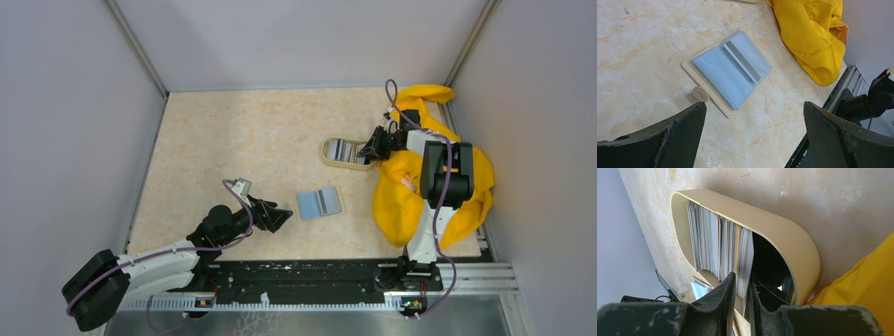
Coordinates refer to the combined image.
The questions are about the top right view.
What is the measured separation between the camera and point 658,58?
226 millimetres

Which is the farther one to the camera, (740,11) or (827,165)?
(740,11)

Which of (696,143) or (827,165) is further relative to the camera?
(696,143)

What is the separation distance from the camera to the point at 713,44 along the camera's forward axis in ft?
0.951

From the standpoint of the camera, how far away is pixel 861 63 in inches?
26.15

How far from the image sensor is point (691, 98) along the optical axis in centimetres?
23.0

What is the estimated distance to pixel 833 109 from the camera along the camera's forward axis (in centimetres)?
42.9

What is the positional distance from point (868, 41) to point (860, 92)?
20.1 cm

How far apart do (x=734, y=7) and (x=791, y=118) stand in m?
0.258

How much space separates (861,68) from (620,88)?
77.8cm

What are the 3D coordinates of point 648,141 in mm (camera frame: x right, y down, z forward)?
(-40, 23, 71)

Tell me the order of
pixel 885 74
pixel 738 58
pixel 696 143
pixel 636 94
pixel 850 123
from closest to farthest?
pixel 850 123 < pixel 696 143 < pixel 636 94 < pixel 738 58 < pixel 885 74

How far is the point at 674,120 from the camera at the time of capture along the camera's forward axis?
0.099 m

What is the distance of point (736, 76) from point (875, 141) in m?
0.228

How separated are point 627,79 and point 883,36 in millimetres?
763

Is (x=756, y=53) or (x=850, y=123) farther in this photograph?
(x=756, y=53)

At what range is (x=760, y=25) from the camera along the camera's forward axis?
391 mm

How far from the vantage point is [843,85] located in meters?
0.537

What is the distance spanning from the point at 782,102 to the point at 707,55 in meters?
0.168

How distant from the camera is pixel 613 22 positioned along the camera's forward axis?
0.213 m

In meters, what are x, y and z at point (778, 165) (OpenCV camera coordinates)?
(0.052, 0.129, 0.268)

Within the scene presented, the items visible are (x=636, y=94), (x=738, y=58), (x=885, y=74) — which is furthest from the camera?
(x=885, y=74)

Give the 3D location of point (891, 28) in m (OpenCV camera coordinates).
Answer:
(0.510, -0.192, 0.567)
